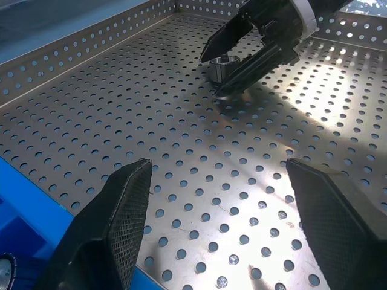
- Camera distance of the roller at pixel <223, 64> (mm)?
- about 270 mm
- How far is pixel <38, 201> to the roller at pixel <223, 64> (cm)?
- about 22.0 cm
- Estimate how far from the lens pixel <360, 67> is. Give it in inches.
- about 11.9 in
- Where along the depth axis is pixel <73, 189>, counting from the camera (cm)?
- about 19.7 cm
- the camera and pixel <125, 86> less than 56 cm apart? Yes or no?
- yes
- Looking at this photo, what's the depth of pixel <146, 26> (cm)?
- about 41.4 cm
